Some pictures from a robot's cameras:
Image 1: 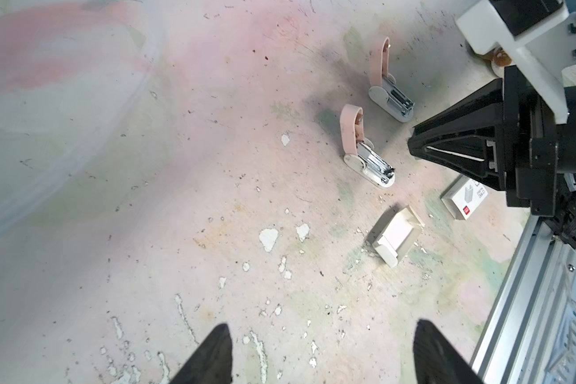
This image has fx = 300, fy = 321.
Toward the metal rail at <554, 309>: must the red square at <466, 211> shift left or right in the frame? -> right
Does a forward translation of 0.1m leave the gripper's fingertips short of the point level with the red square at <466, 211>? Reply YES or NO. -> YES
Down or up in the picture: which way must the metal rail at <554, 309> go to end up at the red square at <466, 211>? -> up
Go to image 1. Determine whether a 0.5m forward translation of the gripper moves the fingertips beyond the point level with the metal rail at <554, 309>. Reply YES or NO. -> YES
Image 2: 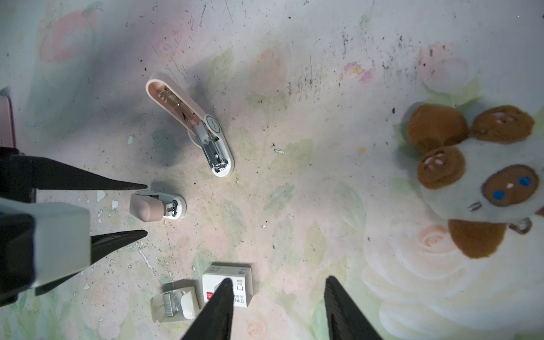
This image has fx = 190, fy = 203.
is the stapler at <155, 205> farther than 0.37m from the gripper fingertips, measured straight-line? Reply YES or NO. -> NO
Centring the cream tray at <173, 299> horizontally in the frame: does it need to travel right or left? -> right
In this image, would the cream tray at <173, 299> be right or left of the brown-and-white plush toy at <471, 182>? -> left
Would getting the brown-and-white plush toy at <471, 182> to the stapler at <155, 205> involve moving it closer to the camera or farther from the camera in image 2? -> farther
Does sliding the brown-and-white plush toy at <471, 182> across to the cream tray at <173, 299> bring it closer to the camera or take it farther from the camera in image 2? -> farther
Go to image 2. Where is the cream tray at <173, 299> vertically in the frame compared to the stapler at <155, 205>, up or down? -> down
